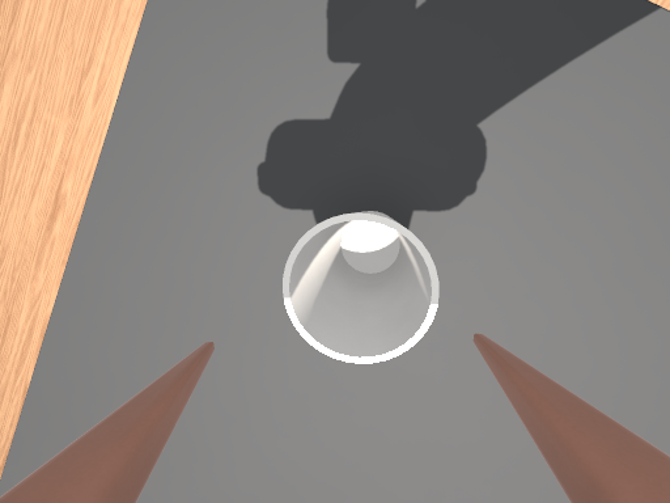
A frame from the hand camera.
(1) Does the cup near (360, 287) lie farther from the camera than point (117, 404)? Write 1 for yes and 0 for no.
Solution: 0
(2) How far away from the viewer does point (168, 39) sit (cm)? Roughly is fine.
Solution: Roughly 26 centimetres
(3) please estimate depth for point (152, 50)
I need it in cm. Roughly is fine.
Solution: Roughly 26 centimetres
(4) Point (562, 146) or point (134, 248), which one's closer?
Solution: Point (562, 146)
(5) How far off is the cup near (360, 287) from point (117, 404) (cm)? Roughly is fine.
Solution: Roughly 24 centimetres
